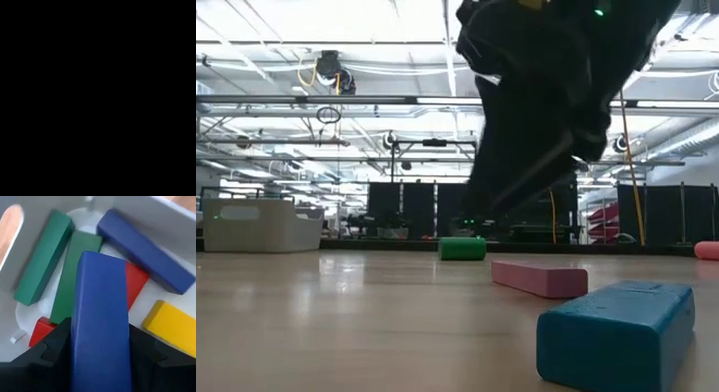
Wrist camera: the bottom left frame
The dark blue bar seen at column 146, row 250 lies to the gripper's right.
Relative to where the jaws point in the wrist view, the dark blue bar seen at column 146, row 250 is 4.4 cm up.
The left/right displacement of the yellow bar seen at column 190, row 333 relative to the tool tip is 7.2 cm to the right.
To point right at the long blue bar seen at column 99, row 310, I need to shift 0.1 cm to the right and 2.2 cm up.
